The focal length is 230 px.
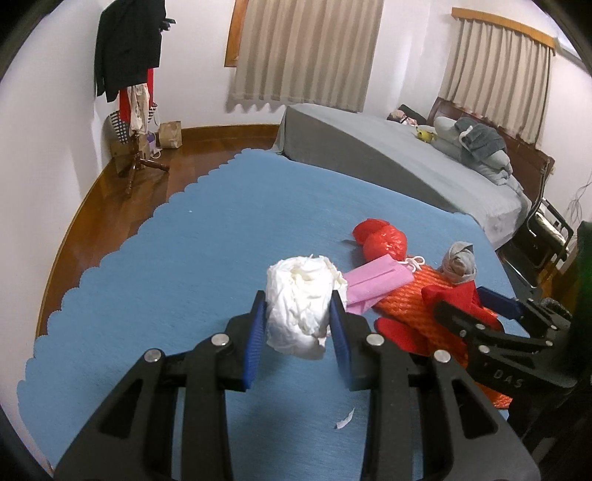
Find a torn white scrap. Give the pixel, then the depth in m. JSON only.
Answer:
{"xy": [344, 421], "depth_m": 0.127}

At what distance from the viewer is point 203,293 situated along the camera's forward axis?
0.654ft

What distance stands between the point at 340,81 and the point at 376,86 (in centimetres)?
63.7

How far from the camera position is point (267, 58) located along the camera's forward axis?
1.629 meters

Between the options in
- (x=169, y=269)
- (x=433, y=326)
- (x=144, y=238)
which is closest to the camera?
(x=433, y=326)

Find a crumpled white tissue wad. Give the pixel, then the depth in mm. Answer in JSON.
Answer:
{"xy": [301, 303], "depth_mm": 98}

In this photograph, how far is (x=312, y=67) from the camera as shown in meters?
1.861

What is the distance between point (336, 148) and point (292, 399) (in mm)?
1332

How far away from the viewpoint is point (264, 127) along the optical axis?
2.166 metres

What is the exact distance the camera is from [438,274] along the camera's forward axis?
0.227m

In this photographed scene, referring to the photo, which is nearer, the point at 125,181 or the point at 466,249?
the point at 466,249

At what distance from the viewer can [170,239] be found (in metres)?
0.246

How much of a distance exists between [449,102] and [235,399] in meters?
3.373

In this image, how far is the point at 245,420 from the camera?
0.120 m

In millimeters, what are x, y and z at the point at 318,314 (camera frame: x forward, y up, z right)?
(101, -33, 10)

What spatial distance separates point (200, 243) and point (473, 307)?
0.292 meters

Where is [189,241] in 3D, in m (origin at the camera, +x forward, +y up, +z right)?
(0.249, 0.001, -0.129)

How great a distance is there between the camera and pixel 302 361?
0.543ft

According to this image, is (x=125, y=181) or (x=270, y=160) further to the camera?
(x=125, y=181)
